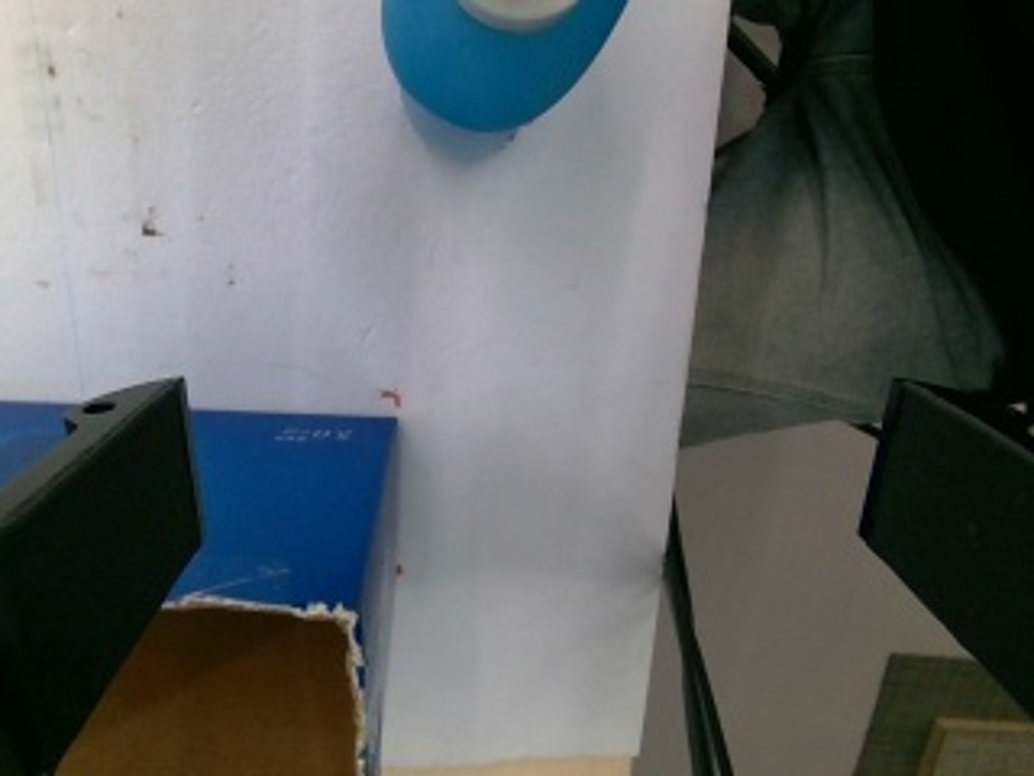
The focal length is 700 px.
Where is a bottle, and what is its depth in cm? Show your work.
Location: (505, 56)
Edge pixels: (392, 66), (589, 66)
Apparent span = 589 − 392 = 197 px
Real span ≈ 4.5 cm
Distance = focal length × real span ÷ apparent span = 700 × 4.5 ÷ 197 = 16.0 cm
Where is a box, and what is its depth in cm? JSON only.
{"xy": [269, 486], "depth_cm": 26.7}
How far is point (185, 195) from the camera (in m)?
0.32
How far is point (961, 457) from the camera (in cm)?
8.3
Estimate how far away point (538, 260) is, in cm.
33.3
